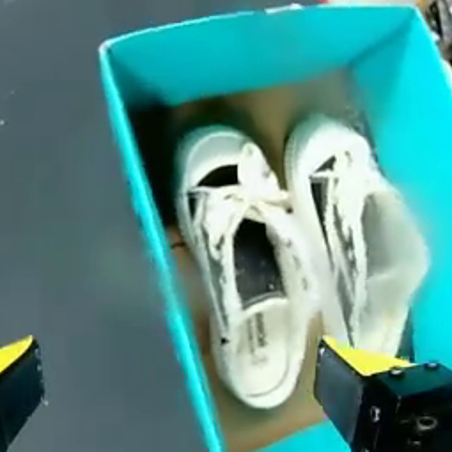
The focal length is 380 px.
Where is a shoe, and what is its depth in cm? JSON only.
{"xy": [264, 273], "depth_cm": 29.8}
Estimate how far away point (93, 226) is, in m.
0.359
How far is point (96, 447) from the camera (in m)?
0.338
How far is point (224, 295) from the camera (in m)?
0.262
